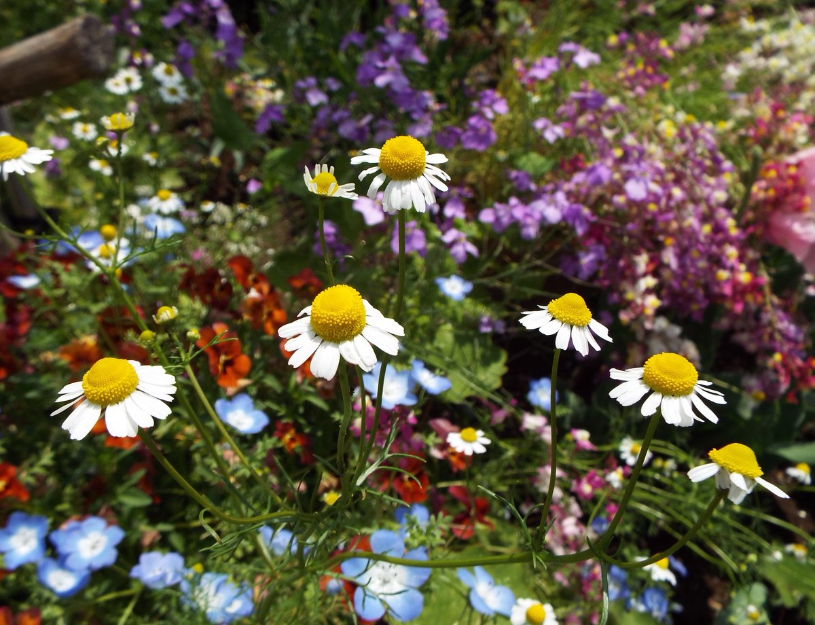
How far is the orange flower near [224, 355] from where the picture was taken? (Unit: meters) approx. 0.259m
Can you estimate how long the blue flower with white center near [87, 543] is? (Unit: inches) approx. 0.8in
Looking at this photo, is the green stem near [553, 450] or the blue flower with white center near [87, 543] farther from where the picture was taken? the blue flower with white center
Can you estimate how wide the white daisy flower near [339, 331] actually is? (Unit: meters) approx. 0.022m
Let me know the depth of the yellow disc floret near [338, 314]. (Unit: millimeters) approx. 154mm
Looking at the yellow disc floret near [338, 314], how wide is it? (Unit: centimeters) approx. 1.0cm
